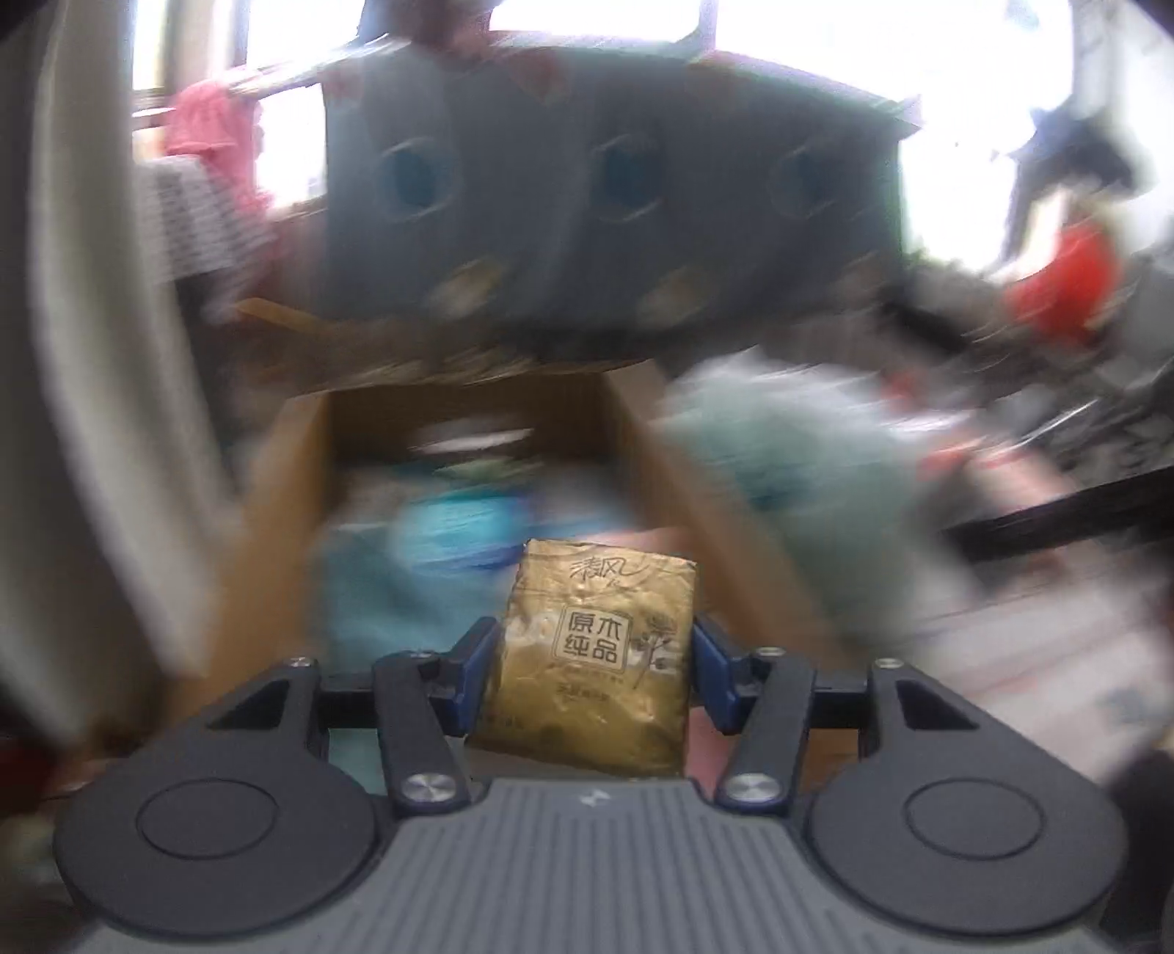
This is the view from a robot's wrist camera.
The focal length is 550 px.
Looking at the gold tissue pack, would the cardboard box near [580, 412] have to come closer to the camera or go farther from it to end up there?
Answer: Closer
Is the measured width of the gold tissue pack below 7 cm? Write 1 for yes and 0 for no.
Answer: 1
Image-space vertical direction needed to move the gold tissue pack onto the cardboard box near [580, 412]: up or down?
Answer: Up
